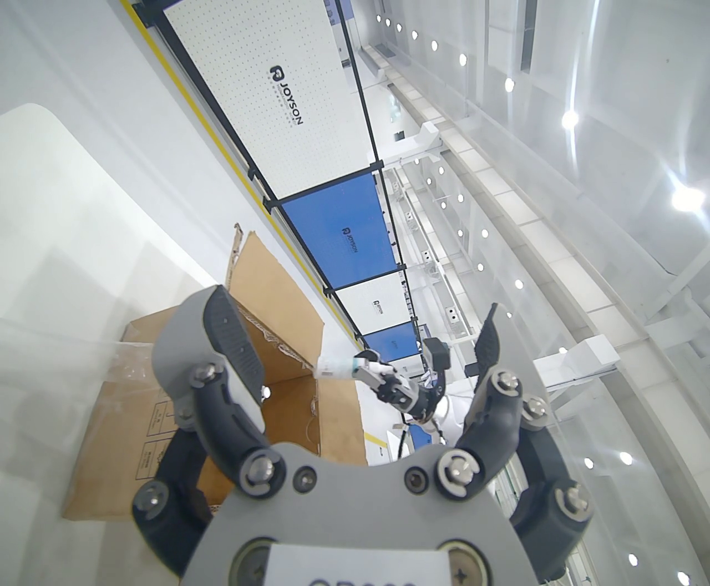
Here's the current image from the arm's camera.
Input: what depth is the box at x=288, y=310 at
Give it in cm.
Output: From the look of it, the box at x=288, y=310 is 49 centimeters from the camera.
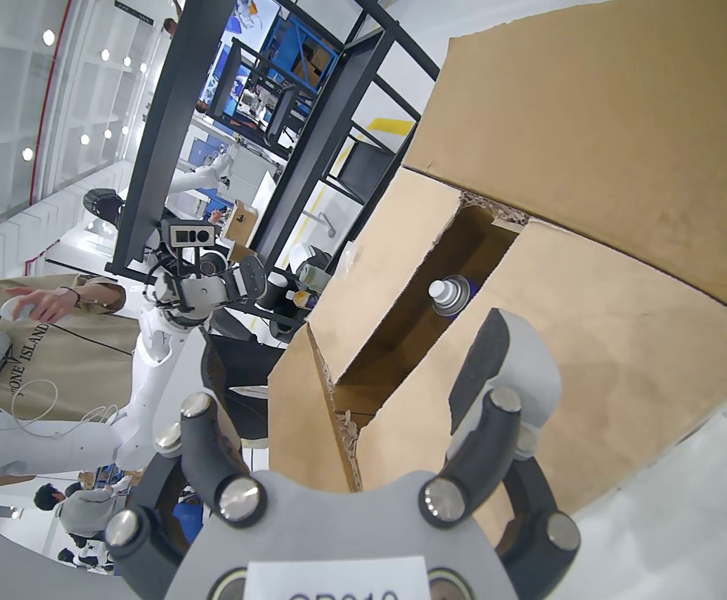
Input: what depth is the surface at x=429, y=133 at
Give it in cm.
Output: From the look of it, the surface at x=429, y=133 is 27 centimeters from the camera.
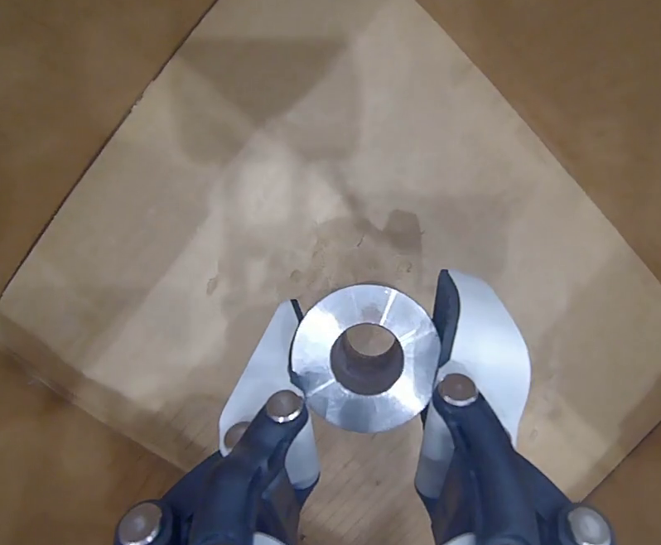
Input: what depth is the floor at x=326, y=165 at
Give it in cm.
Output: From the look of it, the floor at x=326, y=165 is 17 centimeters from the camera.
